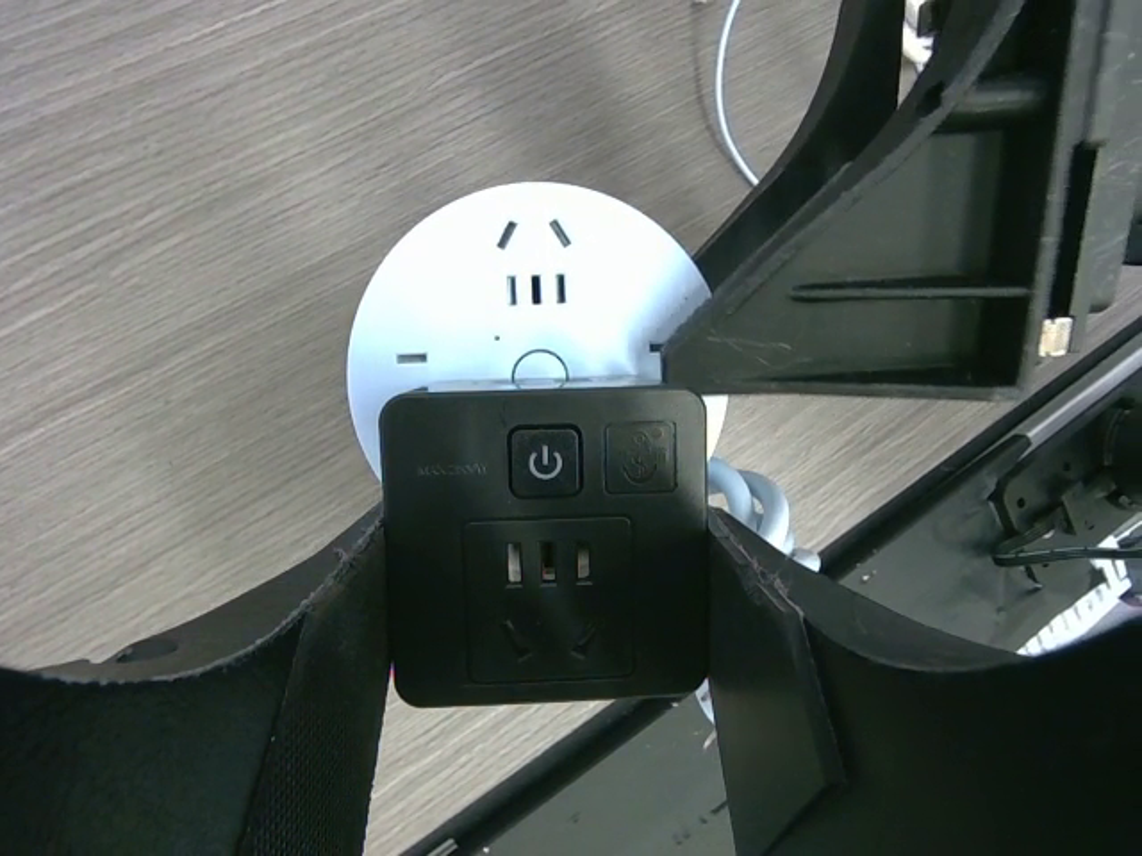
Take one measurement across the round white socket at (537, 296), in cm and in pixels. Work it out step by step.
True span ≈ 9.1 cm
Edge pixels: (349, 361), (681, 247)
Span in pixels = √((681 − 349)² + (361 − 247)²) = 351 px
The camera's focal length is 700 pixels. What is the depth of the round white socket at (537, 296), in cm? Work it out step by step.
Depth = focal length × true span / span in pixels = 700 × 9.1 / 351 = 18.1 cm
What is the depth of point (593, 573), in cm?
12.7
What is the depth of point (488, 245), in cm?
17.9
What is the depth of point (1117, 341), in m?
0.429
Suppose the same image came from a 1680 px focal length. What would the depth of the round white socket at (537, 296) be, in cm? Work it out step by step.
Depth = focal length × true span / span in pixels = 1680 × 9.1 / 351 = 43.6 cm
